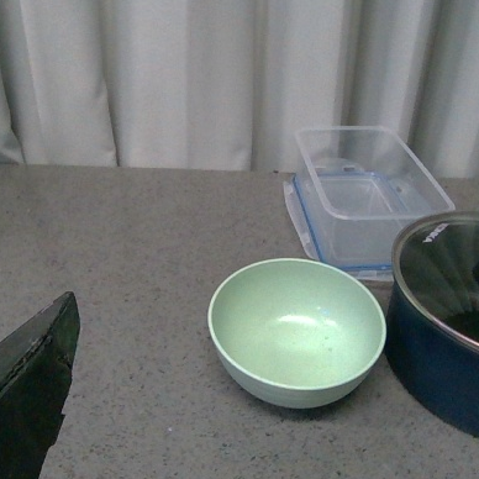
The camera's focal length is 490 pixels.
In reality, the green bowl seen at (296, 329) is 14 cm wide.
